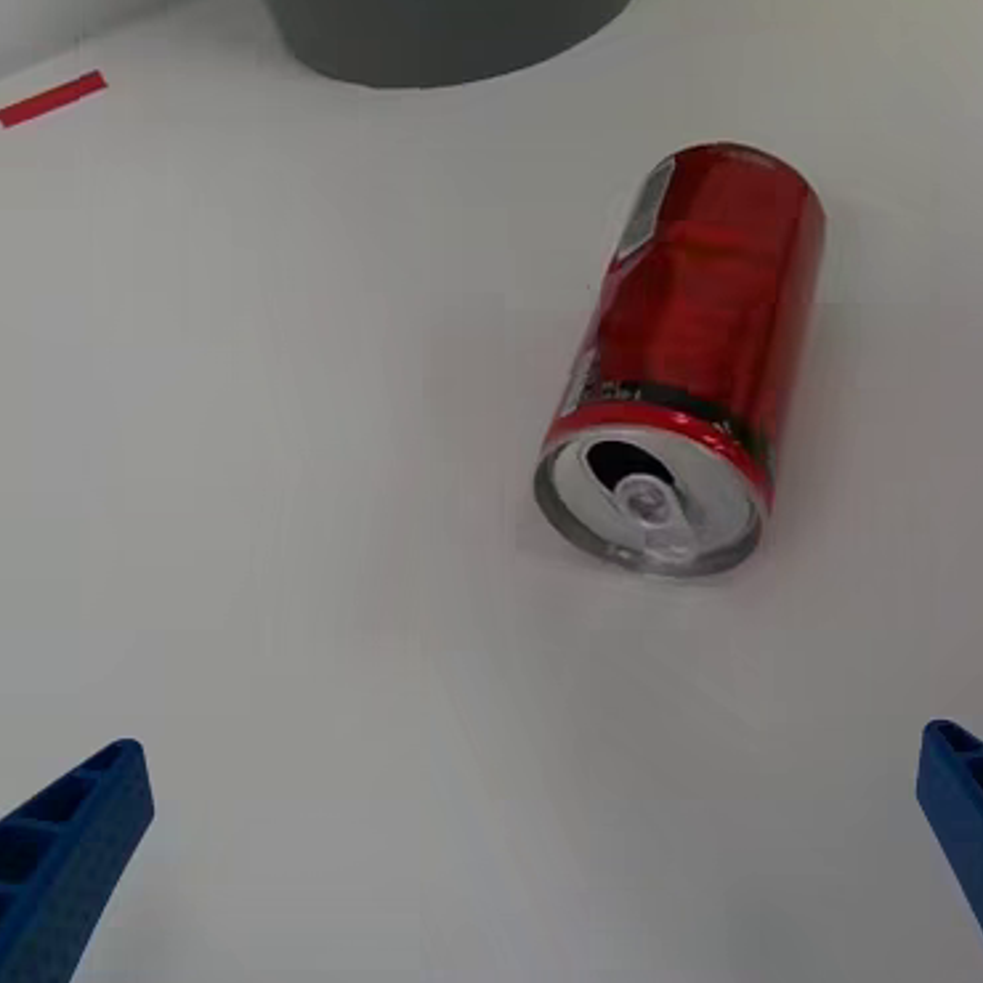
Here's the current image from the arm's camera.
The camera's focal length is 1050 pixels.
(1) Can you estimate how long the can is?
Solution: About 4.4 inches.
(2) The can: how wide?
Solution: About 1.9 inches.
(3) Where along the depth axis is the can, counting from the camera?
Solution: About 9.0 inches.
